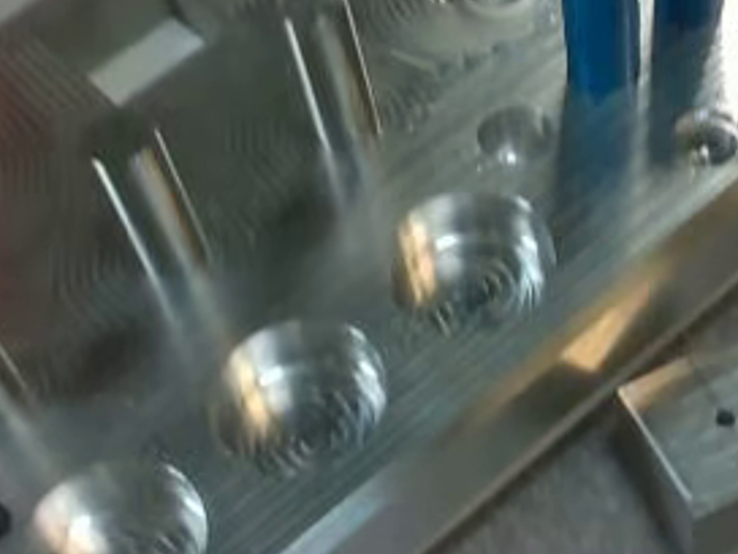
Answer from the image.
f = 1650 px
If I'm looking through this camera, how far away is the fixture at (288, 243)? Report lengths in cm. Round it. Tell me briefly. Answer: The camera is separated from the fixture at (288, 243) by 40 cm.
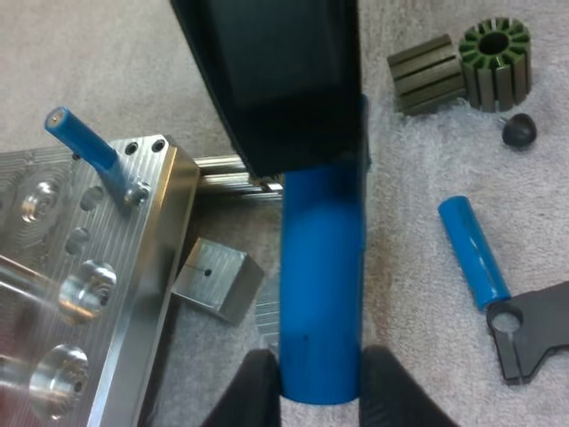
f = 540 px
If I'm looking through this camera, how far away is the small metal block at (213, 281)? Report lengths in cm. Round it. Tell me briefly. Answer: The camera is separated from the small metal block at (213, 281) by 33 cm.
